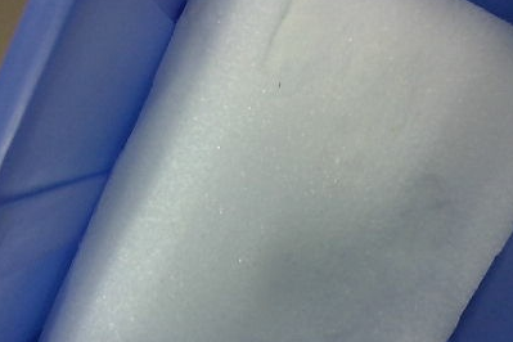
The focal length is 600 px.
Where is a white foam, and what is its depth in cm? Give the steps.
Pixel: (347, 136)
Endpoints: (125, 150), (458, 316)
Span in the image = √((458 − 125)² + (316 − 150)²) = 372 px
Real span ≈ 16.5 cm
Distance = focal length × real span ÷ span in the image = 600 × 16.5 ÷ 372 = 26.6 cm
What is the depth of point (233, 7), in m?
0.254
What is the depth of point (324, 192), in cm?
26.1
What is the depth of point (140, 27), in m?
0.215
